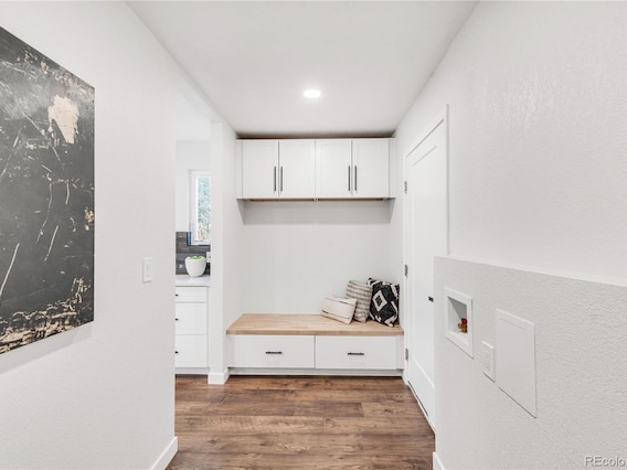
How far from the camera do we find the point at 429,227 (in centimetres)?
258

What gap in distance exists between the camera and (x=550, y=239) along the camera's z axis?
1.15 meters

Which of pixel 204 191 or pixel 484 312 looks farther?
pixel 204 191

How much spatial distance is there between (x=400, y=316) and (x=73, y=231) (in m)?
2.97

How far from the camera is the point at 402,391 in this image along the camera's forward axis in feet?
10.4

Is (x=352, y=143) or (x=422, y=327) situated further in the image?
(x=352, y=143)

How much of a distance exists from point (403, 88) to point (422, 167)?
59 centimetres

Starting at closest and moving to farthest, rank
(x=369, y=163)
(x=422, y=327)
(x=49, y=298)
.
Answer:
(x=49, y=298) → (x=422, y=327) → (x=369, y=163)

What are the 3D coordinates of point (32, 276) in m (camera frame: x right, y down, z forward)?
(-0.86, 0.13, 1.06)

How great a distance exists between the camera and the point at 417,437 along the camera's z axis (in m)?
2.43

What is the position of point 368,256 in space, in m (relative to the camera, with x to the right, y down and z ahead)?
(0.61, 0.24, 4.03)

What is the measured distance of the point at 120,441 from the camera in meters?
1.59

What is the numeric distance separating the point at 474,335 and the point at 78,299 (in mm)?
1570

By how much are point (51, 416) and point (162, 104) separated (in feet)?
5.24

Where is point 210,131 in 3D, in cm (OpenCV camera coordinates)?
(-103, -103, 354)

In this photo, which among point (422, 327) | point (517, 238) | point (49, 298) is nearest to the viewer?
point (49, 298)

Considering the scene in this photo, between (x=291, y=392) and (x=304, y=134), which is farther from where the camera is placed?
(x=304, y=134)

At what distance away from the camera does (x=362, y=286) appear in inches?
148

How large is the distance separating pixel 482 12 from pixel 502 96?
488 mm

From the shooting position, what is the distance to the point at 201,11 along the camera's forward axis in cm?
171

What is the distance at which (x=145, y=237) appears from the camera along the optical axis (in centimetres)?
181

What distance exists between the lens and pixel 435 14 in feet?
5.80

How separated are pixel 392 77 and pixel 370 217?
181 cm
